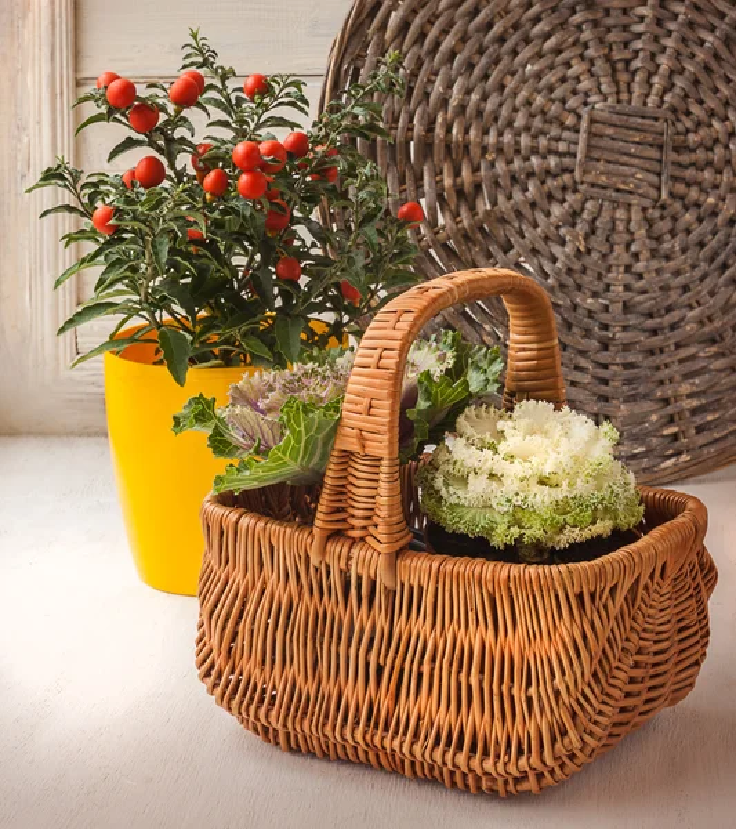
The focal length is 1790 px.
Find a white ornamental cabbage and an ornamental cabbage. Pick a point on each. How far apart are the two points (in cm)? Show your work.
White ornamental cabbage: at (530, 478), depth ≈ 111.8 cm
Ornamental cabbage: at (312, 409), depth ≈ 111.4 cm
Difference across the image ≈ 14.3 cm
Depth difference = 111.8 - 111.4 = 0.4 cm
Distance = √(difference across the image² + depth difference²) = √(14.3² + 0.4²) = 14.3 cm
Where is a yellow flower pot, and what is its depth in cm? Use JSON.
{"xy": [160, 462], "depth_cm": 137.0}
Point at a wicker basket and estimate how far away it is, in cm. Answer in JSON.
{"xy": [441, 614], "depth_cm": 108.5}
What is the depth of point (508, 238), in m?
1.634
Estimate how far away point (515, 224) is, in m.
1.628
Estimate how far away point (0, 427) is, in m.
1.872
